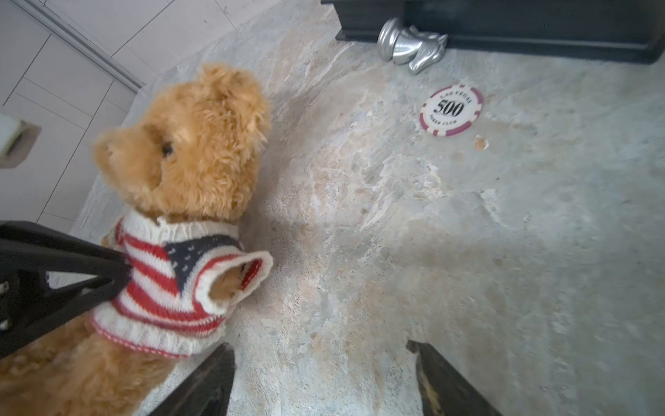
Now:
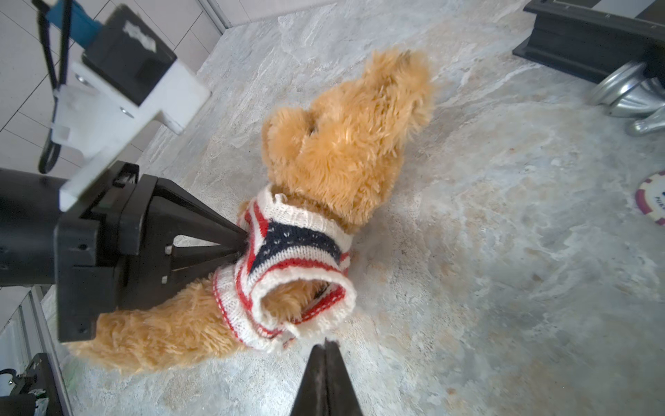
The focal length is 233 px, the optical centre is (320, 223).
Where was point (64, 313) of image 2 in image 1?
moved
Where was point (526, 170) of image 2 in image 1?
[351, 126]
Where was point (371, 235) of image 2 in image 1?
[251, 224]
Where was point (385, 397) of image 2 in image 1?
[267, 364]
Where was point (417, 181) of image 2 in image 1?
[280, 165]
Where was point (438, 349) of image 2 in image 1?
[302, 302]
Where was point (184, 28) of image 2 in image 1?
[98, 98]
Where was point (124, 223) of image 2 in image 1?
out of view
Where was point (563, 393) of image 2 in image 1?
[389, 299]
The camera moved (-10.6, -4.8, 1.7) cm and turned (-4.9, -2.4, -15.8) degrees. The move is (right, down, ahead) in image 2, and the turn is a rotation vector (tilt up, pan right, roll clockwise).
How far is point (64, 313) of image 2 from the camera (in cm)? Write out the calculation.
Same point in image 1: it moved, so can't triangulate
Depth by eye ≈ 10.8 cm
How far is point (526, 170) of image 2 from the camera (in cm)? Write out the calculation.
Same point in image 1: (351, 126)
Lens distortion: small
Without the rotation = (351, 126) rotated by (4.9, 2.4, 15.8) degrees = (392, 115)
Disparity in x = 392 − 526 = -134 px
Pixels from centre = 392 − 320 = 72 px
Depth = (focal length × move right − pixels from centre × move ahead) / disparity = (233 × (-10.6) − 72 × 1.7) / (-134) = (-2469.8 − 122.4) / (-134) = -2592.2 / (-134) = 19.3 cm
